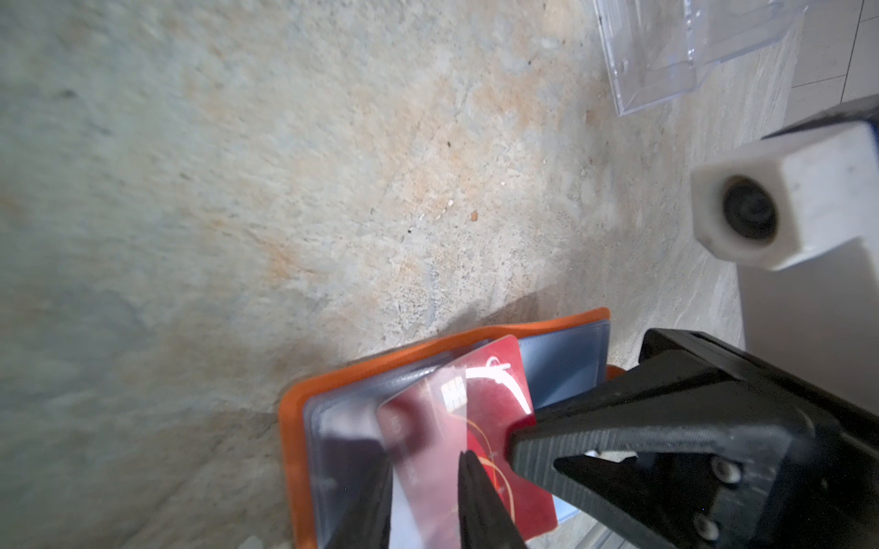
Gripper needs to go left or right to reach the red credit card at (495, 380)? Right, no doubt.
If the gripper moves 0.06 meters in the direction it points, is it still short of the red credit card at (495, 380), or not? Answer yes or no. no
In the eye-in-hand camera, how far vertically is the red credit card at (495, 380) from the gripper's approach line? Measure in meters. Estimate: 0.011 meters up.
